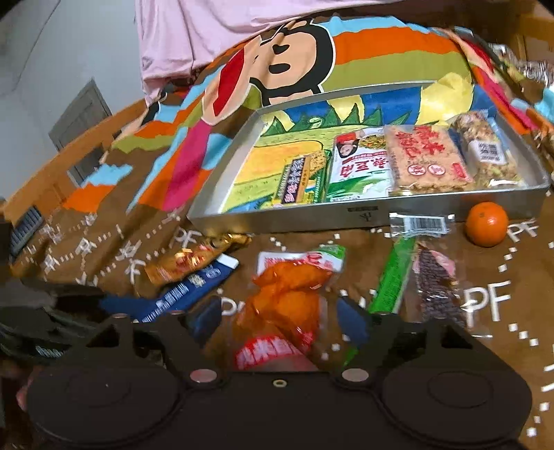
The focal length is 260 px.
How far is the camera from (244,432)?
0.039 m

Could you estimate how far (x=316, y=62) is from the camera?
388 mm

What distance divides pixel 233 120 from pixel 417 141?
0.280 metres

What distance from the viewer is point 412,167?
191 millimetres

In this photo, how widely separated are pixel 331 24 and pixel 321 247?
493 mm

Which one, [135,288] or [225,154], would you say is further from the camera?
[225,154]

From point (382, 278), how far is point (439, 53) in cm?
42.9

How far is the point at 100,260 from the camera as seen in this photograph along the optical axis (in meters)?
0.261

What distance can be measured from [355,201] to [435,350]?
134 millimetres

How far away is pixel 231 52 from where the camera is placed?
0.527 metres

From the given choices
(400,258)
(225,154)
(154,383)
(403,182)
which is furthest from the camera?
(225,154)

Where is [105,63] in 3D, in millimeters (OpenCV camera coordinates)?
(-914, -916, 879)

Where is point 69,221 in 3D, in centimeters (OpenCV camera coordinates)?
(-35.3, -2.9, 32.6)

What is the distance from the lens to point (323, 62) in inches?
15.06

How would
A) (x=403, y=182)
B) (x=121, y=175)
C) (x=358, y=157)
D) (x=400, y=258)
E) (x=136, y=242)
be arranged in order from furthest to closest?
(x=121, y=175) > (x=136, y=242) > (x=358, y=157) > (x=403, y=182) > (x=400, y=258)

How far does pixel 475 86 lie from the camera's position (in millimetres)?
217

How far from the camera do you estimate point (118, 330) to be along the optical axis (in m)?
0.071

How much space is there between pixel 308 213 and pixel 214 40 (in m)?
0.717

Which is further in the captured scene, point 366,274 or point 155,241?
point 155,241

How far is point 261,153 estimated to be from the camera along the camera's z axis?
1.148 feet

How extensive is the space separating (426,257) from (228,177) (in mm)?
256

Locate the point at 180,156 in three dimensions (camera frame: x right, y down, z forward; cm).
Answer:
(-14.3, -11.8, 33.8)

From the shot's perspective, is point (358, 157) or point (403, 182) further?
point (358, 157)
